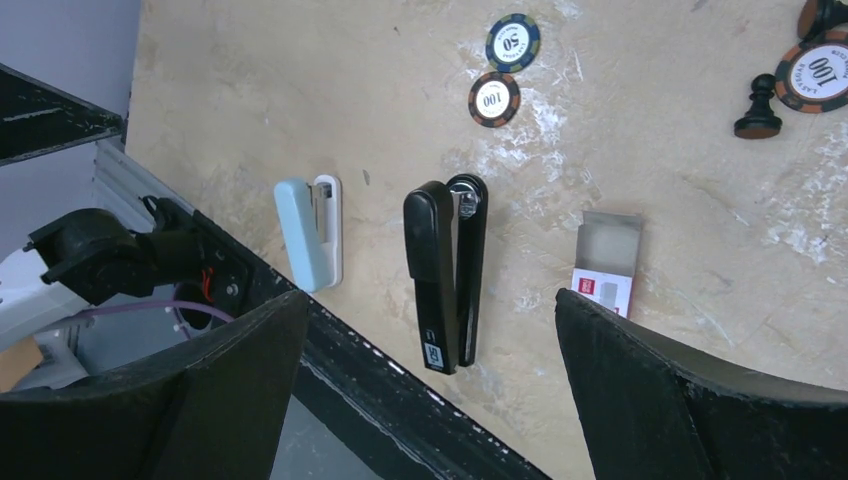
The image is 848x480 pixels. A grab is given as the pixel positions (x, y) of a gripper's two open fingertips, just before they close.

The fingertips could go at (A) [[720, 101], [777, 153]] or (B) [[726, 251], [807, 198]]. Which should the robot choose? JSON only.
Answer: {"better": "A", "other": "misses"}

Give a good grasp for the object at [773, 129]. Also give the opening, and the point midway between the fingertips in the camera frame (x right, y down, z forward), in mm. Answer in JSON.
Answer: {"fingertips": [[693, 115], [826, 142]], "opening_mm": 64, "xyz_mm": [179, -65, 237]}

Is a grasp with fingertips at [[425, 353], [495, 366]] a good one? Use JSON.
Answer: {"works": false, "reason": "off_balance"}

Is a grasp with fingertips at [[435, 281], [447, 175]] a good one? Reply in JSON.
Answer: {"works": false, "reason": "slips"}

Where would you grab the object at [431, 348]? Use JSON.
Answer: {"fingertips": [[409, 284], [483, 291]]}

